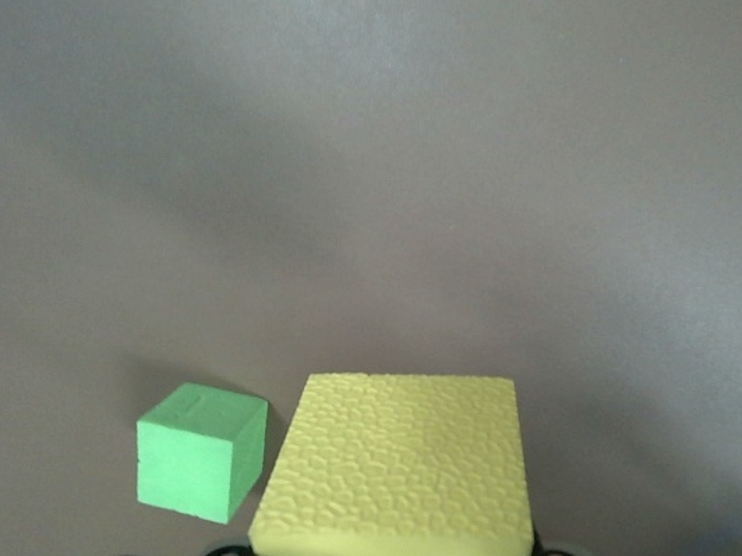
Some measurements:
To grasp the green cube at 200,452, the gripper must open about 3.4 in.
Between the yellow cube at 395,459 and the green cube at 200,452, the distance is 9.5 in.
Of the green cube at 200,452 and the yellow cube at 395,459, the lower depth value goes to the yellow cube.
